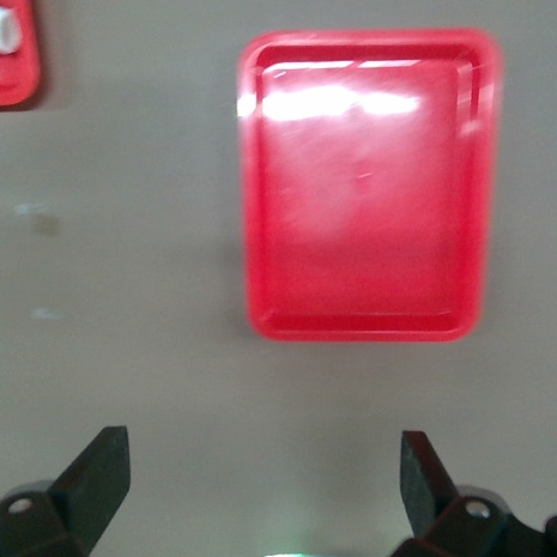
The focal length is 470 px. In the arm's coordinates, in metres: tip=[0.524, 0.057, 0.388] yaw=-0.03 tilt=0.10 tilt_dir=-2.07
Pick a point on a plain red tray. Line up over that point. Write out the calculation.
Plain red tray: at (370, 125)
Going straight down, the gripper lands at: (302, 254)
Gap right in the picture ~ 0.076 m
Gap up in the picture ~ 0.145 m
Picture right, in the arm's axes = (cos(yaw), sin(yaw)) = (cos(-0.03), sin(-0.03)) = (1.000, -0.030)
Picture up, in the arm's axes = (-sin(yaw), cos(yaw)) = (0.030, 1.000)
Move = gap right * picture right + gap up * picture up = 0.076 * (1.000, -0.030) + 0.145 * (0.030, 1.000) = (0.080, 0.143) m
Target = tip + move = (0.524, 0.057) + (0.080, 0.143) = (0.604, 0.200) m
Distance to move = sqrt(0.080**2 + 0.143**2) = 0.164 m
Lined up before moving (within 0.02 m)? 0.164 >= 0.02, so no
